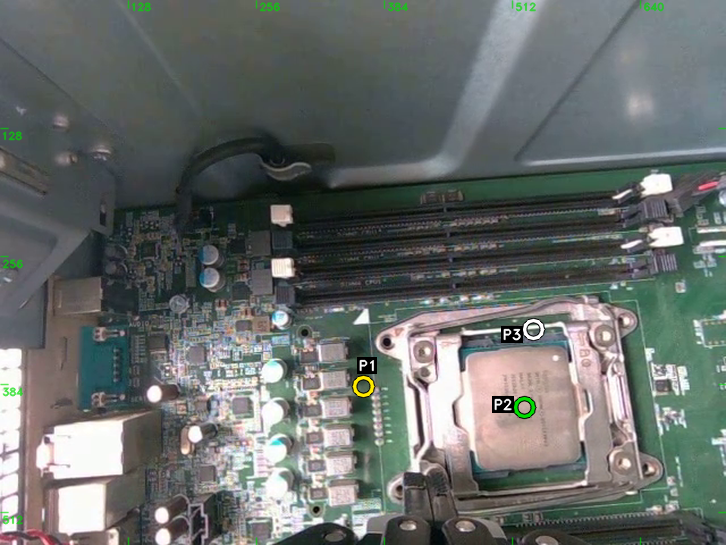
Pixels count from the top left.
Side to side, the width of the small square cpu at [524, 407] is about 4.4cm.
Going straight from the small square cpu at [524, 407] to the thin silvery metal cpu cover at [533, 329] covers 2.9cm.
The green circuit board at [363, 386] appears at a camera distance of 17.4cm.
